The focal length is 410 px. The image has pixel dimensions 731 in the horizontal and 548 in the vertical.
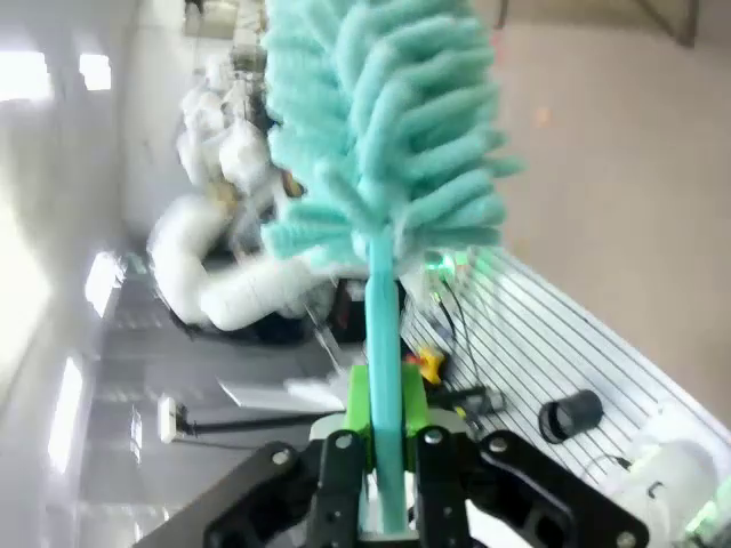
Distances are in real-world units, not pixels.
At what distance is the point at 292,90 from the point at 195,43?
5.80 meters

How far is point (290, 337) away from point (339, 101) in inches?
115.08

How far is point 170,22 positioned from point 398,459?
19.508ft

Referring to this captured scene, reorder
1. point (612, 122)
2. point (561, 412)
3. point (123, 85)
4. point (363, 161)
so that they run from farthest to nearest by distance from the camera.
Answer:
point (123, 85), point (561, 412), point (612, 122), point (363, 161)

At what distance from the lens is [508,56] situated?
24.77 inches

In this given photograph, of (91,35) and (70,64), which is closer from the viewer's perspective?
(70,64)

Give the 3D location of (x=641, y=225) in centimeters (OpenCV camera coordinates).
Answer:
(34.0, -7.0, 44.0)

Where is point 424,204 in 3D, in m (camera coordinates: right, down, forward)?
(0.016, -0.023, 0.123)

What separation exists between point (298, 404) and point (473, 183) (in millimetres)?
856

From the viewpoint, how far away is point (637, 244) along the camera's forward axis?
44.7 cm

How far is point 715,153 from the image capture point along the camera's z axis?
1.094 ft

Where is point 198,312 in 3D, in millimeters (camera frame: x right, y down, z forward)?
(-370, 67, 834)

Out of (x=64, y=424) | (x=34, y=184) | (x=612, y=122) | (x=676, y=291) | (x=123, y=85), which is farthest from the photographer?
(x=123, y=85)

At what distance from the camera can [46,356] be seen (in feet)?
7.30

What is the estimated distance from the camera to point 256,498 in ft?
0.28

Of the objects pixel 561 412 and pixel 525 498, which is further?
pixel 561 412

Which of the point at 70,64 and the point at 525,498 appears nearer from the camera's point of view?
the point at 525,498

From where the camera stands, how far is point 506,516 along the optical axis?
0.09 m

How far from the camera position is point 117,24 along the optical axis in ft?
10.93

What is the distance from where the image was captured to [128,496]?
2158 millimetres

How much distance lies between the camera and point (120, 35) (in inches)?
140.29

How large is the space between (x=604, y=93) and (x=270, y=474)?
0.60 meters

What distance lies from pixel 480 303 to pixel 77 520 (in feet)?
8.85
